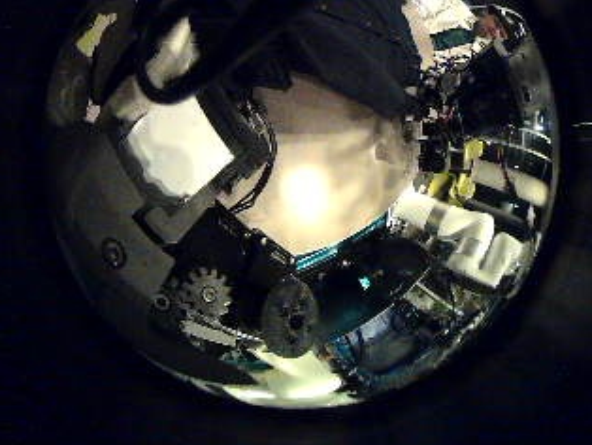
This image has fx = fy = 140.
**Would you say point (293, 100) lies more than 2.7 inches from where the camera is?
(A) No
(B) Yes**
(B) Yes

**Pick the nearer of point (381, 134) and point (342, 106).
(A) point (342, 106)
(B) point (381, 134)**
(A) point (342, 106)

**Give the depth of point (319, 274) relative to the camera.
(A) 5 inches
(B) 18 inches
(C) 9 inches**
(B) 18 inches

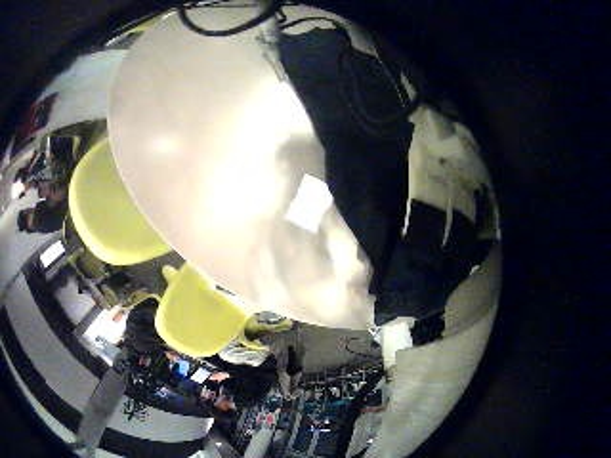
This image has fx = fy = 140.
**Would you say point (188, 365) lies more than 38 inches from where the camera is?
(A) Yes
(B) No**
(A) Yes

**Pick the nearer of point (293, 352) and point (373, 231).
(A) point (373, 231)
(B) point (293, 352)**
(A) point (373, 231)

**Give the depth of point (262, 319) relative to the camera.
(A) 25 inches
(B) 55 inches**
(B) 55 inches

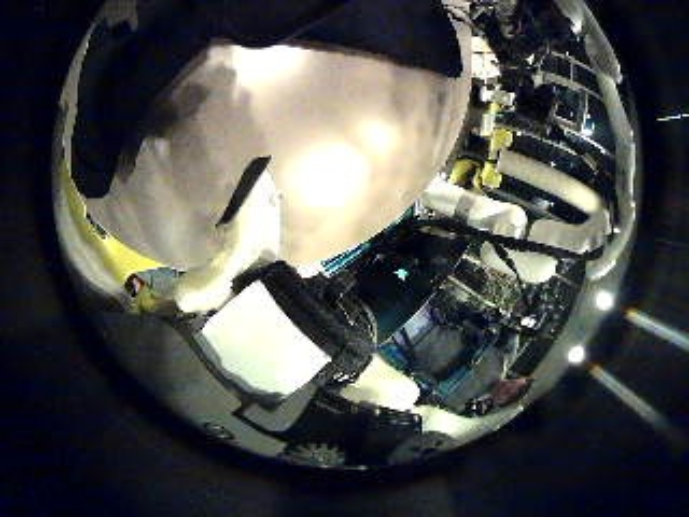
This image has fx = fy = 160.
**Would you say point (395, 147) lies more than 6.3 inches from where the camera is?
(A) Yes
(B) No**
(A) Yes

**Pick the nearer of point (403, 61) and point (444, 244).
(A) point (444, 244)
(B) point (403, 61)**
(B) point (403, 61)

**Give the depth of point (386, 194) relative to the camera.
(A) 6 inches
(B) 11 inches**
(B) 11 inches

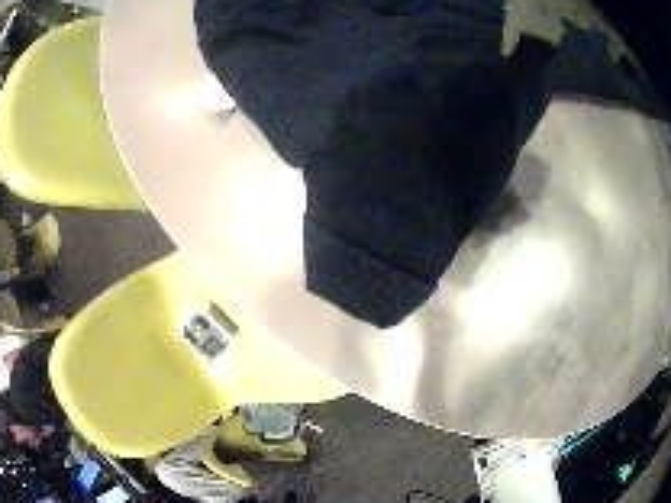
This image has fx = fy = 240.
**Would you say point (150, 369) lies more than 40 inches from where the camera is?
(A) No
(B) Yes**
(A) No

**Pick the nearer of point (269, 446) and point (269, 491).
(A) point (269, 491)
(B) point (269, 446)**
(A) point (269, 491)

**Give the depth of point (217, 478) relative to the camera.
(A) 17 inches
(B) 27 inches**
(B) 27 inches

